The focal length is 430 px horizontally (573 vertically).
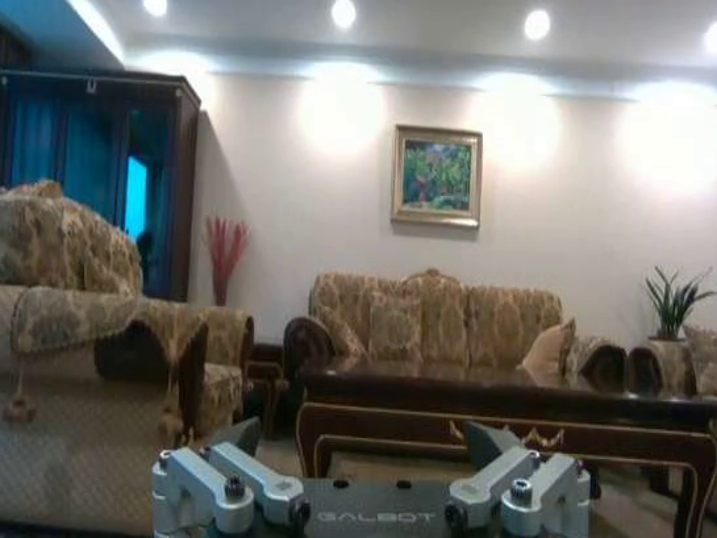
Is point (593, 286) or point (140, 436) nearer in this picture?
point (140, 436)

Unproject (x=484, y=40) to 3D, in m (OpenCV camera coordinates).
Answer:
(1.086, -1.484, 3.766)

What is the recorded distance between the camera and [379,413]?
5.577 ft

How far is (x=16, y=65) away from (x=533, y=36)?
4.512 metres

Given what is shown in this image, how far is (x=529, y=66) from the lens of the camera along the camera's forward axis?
3981mm

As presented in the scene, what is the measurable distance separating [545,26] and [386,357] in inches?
94.24

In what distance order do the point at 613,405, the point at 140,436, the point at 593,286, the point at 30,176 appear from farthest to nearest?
the point at 593,286
the point at 30,176
the point at 613,405
the point at 140,436

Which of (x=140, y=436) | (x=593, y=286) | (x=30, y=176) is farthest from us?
(x=593, y=286)

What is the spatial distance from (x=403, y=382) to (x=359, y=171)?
7.995 ft

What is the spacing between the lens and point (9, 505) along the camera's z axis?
1.425 metres

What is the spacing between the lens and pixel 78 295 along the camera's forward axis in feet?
4.731

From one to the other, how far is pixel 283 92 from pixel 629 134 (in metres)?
3.184

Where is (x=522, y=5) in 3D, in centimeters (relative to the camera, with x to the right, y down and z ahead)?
(125.9, -151.6, 336.3)

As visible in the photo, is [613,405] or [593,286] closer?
[613,405]

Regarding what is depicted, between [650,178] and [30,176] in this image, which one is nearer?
[30,176]

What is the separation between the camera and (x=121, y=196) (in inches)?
136.08

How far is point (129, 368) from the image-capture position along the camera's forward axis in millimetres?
1378

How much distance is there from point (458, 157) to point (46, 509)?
349.1 cm

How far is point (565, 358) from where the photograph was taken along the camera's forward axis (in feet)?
10.014

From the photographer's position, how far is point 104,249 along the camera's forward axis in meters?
2.041

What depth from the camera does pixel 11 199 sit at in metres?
1.518

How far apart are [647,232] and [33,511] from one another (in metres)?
4.589

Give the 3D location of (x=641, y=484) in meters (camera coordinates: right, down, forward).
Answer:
(1.736, 0.996, 2.637)
